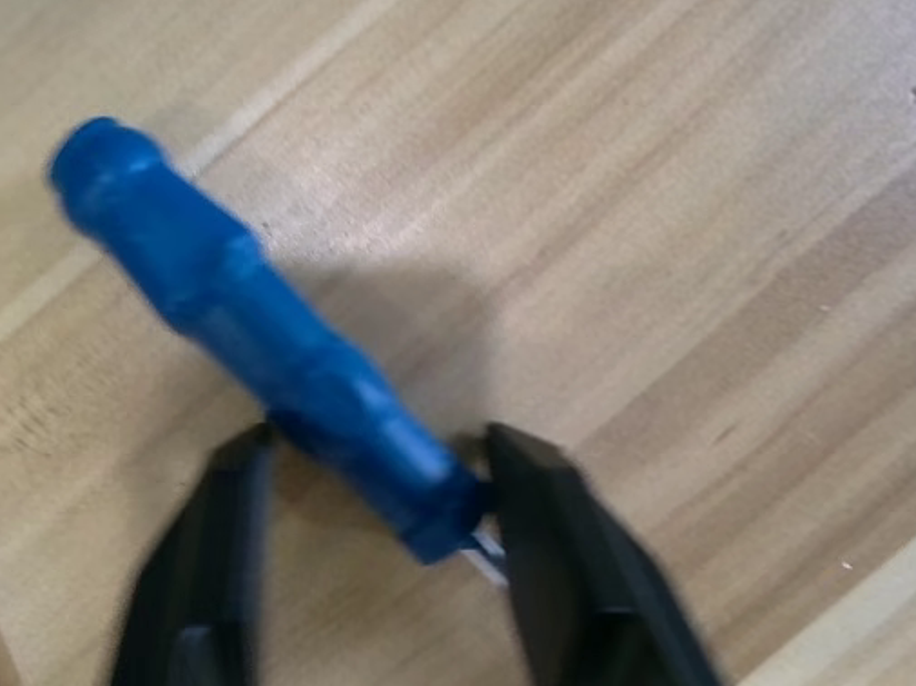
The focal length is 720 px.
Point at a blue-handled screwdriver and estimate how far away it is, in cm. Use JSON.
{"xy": [196, 262], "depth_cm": 11.2}
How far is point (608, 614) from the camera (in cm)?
8.1
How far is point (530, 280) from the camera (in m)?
0.124
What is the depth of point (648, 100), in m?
0.120
